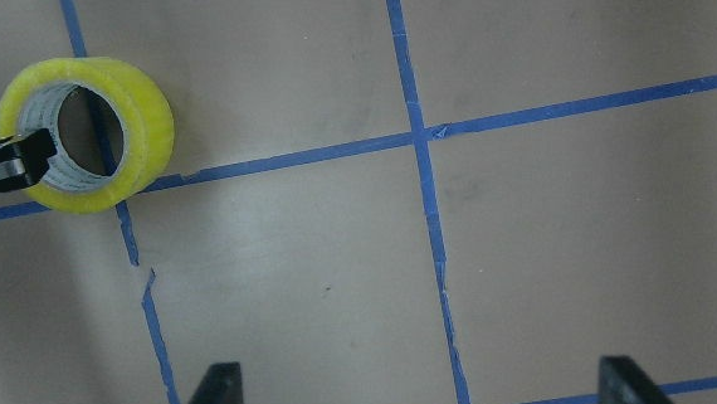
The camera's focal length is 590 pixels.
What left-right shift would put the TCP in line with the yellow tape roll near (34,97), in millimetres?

256 millimetres left.

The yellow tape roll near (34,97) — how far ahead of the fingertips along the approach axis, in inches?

10.5 inches.

